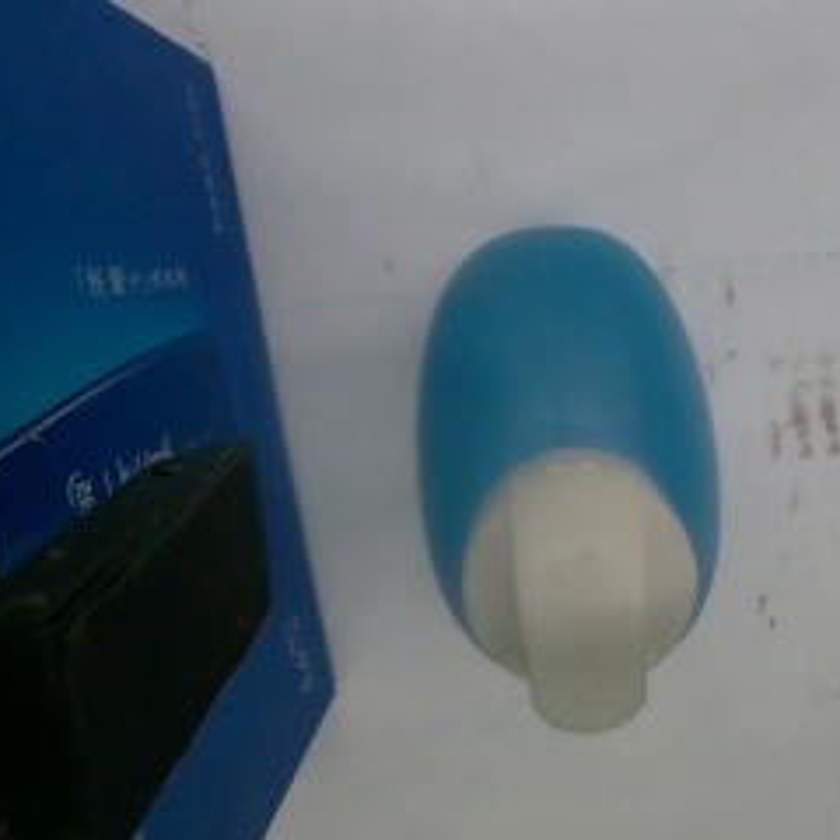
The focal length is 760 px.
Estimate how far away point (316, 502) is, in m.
0.30
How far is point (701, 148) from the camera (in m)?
0.27
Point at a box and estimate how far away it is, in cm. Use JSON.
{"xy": [33, 285], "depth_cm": 15.5}
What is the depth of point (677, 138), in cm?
27.0
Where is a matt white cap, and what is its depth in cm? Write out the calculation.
Position in the image: (579, 561)
Opposite edges: (500, 488), (650, 663)
Span in pixels = sqrt((650 - 500)^2 + (663 - 488)^2) = 230 px
Physical span: about 3.2 cm
Depth = focal length * physical span / span in pixels = 760 * 3.2 / 230 = 10.6 cm
